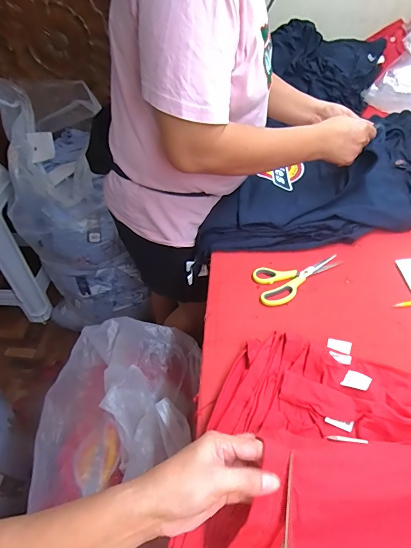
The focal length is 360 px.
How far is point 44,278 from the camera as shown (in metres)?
1.627

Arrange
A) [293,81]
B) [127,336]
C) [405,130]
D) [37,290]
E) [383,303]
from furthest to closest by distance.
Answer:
1. [37,290]
2. [293,81]
3. [405,130]
4. [127,336]
5. [383,303]

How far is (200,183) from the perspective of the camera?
0.746 meters

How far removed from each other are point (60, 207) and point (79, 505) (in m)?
1.062

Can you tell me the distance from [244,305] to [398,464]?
0.329 m

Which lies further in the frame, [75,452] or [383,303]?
[75,452]

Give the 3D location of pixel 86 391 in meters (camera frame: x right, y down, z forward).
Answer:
(-0.278, 0.274, 0.842)

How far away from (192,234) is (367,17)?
1.060m

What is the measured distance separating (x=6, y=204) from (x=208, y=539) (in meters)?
1.370

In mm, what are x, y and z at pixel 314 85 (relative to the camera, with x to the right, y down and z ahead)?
(334, -573, 1095)

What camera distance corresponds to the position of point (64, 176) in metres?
1.308

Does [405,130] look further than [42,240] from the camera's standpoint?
No

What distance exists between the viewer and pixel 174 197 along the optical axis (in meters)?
0.766

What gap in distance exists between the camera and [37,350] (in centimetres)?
155.3

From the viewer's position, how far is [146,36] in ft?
1.696

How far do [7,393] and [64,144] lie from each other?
99.9 centimetres

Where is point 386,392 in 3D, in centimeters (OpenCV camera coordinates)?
(23.8, 15.5, 47.2)

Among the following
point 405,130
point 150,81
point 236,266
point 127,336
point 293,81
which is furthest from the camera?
point 293,81

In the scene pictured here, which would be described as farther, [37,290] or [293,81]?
[37,290]

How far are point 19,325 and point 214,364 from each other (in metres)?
1.428

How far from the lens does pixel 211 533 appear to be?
39.0 cm

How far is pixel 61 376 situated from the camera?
86.6 centimetres

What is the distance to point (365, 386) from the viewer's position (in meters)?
0.486
